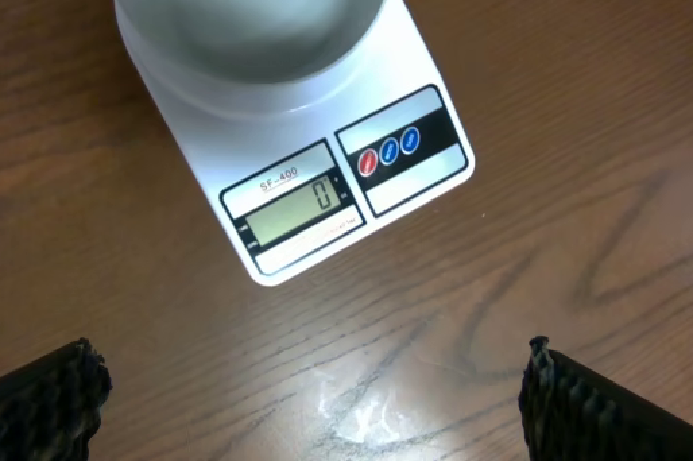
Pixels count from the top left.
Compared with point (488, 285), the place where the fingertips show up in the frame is lower.
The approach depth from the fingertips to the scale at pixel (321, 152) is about 17 centimetres.
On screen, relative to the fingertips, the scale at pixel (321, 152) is higher.
